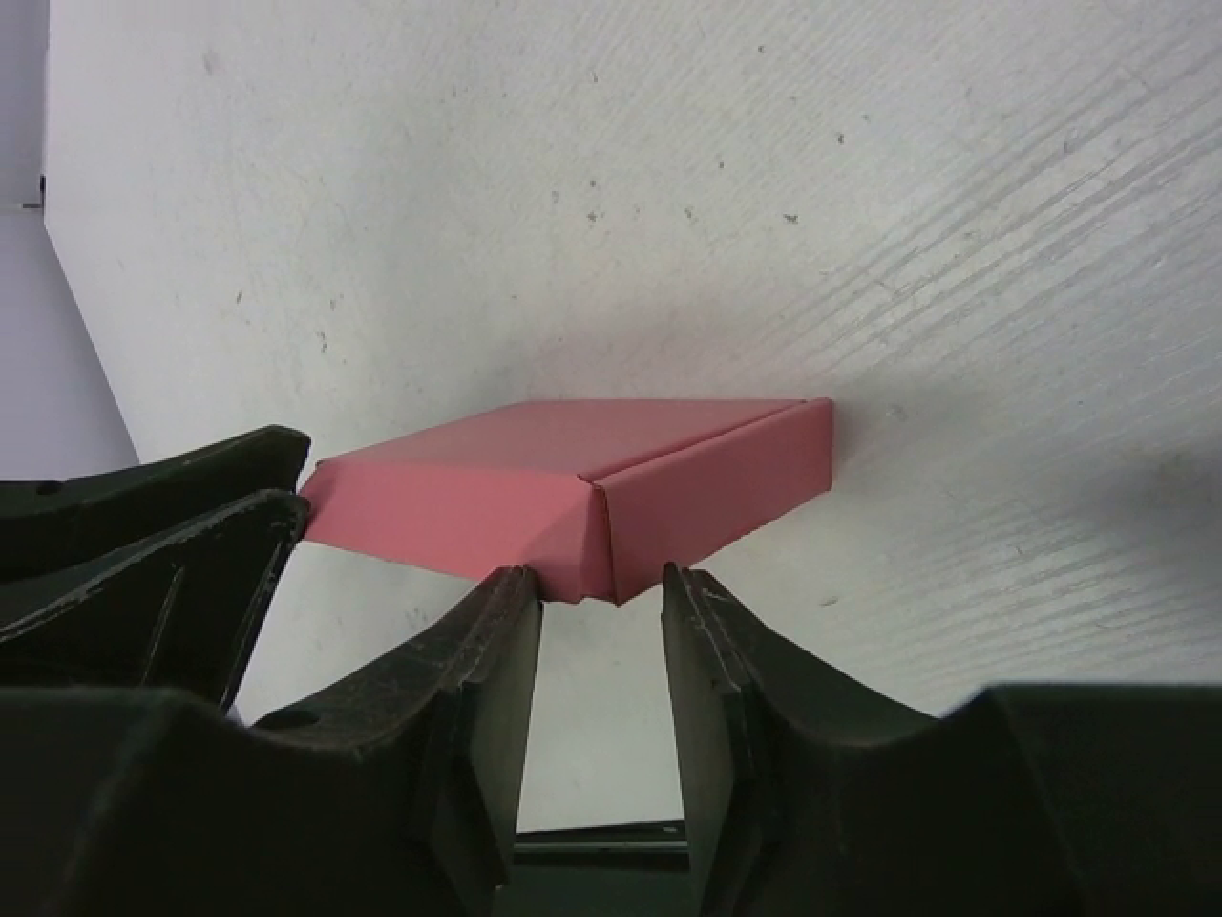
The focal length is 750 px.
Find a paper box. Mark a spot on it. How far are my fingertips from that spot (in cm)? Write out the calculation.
Where the fingertips would meet: pixel (592, 550), depth ≈ 14.9 cm
Paper box: pixel (583, 491), depth ≈ 13.3 cm
Forward = object depth - fingertip depth = 13.3 - 14.9 = -1.6 cm
Right of the fingertips ≈ -0.1 cm
Down from the fingertips ≈ -1.2 cm
Total distance = √(forward² + right² + down²) = √((-1.6)² + (-0.1)² + (-1.2)²) = 2.0 cm
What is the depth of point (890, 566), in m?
0.186
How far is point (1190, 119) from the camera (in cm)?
12.6
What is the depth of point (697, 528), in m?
0.151
